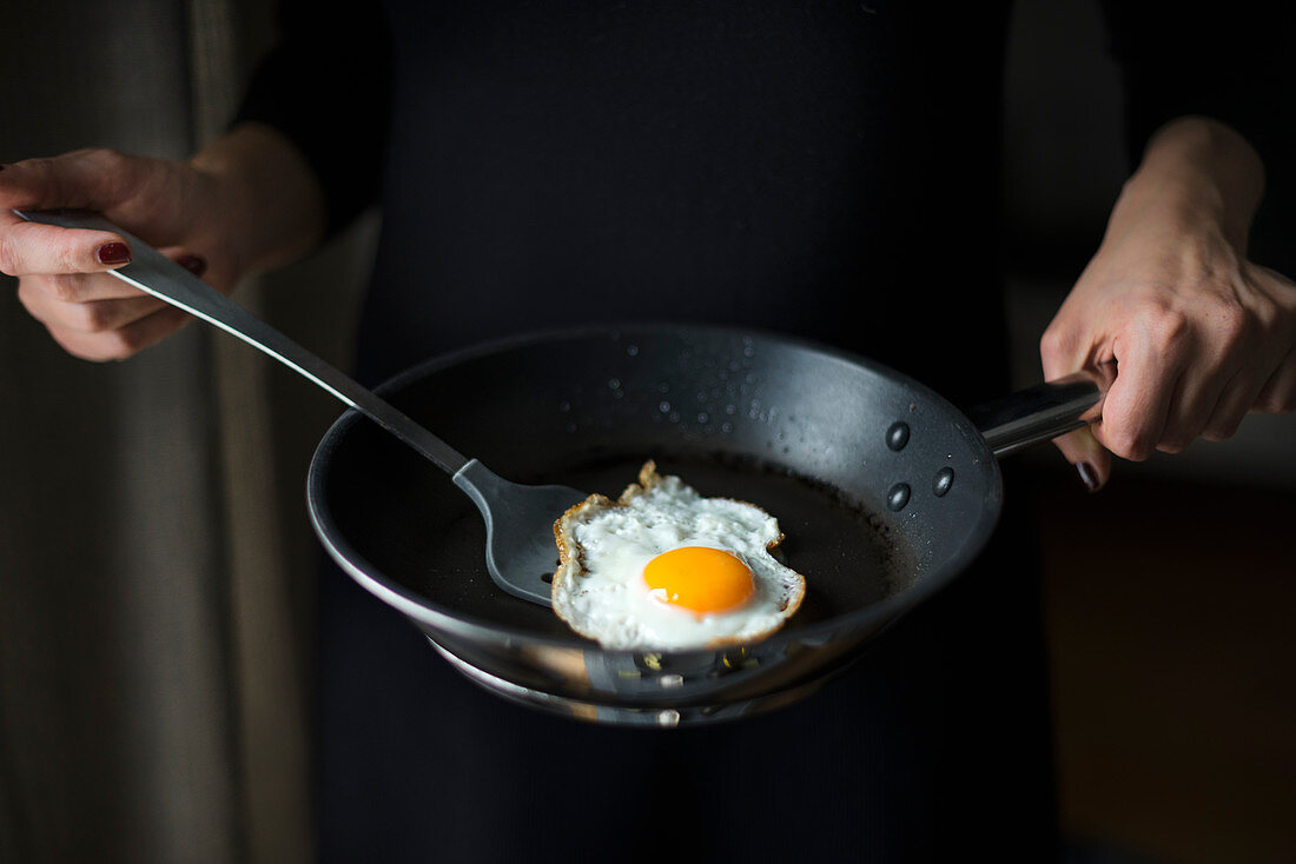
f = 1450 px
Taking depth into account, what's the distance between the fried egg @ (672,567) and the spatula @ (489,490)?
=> Around 0.07 metres
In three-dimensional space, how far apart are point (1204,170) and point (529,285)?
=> Around 0.28 metres
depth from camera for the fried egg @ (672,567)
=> Around 0.52 metres
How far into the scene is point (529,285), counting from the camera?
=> Around 0.64 metres
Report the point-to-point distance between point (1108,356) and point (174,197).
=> Around 0.35 metres
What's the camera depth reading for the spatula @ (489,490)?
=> Around 0.52 metres
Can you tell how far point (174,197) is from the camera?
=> Around 0.56 metres
